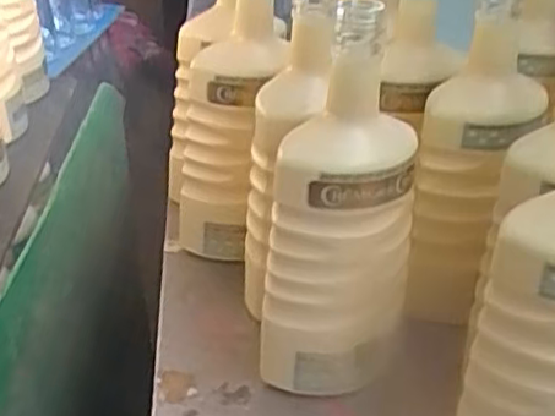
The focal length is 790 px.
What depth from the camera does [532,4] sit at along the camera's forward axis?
25.96 inches

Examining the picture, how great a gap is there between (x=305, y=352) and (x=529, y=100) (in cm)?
22.2

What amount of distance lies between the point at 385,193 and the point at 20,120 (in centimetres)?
45.5

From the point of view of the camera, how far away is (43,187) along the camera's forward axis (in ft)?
2.923

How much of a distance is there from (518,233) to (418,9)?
210 millimetres

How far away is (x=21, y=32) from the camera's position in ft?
2.551

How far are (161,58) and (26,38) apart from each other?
0.880 meters

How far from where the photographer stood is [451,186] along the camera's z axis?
0.558 m

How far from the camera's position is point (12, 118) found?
2.497 feet

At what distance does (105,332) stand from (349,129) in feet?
1.373

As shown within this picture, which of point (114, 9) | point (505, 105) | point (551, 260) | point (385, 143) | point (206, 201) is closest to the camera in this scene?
point (551, 260)

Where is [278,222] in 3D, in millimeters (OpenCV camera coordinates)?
(0, 8, 482)

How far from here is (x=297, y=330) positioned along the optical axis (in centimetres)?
51.2

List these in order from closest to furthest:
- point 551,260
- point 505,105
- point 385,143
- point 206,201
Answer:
point 551,260 < point 385,143 < point 505,105 < point 206,201

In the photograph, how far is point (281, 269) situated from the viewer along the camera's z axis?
0.495m

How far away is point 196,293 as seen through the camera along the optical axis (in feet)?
2.046

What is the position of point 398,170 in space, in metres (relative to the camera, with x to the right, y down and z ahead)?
(0.072, -0.023, 0.475)

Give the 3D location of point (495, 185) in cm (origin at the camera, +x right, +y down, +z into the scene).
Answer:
(14.9, -1.6, 54.9)

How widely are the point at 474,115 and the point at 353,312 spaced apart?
0.509 ft

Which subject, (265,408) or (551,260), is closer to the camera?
(551,260)

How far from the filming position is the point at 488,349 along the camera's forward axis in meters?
0.430

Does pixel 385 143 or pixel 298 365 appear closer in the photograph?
pixel 385 143
